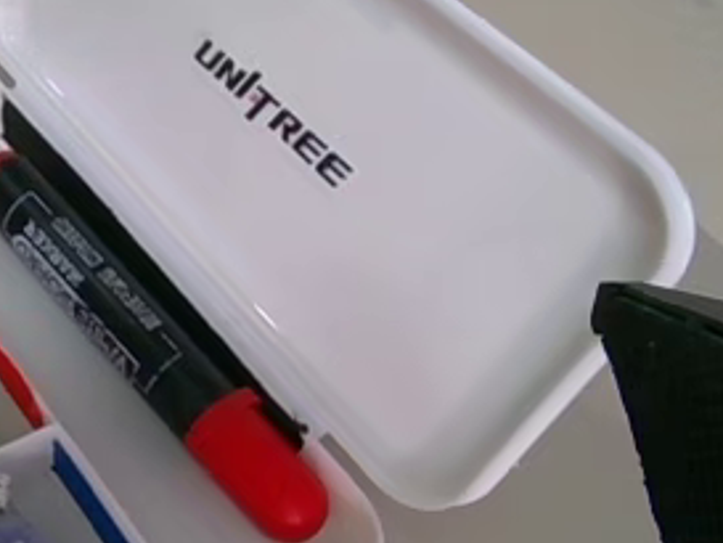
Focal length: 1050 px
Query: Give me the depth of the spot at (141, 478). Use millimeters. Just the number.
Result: 218
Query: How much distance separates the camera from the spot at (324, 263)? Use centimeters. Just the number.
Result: 23.0
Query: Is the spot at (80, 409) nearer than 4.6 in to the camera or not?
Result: no
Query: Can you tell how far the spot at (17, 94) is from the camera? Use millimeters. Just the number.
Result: 273
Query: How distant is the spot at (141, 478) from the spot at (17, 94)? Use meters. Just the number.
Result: 0.117
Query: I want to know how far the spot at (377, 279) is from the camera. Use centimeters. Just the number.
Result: 22.3
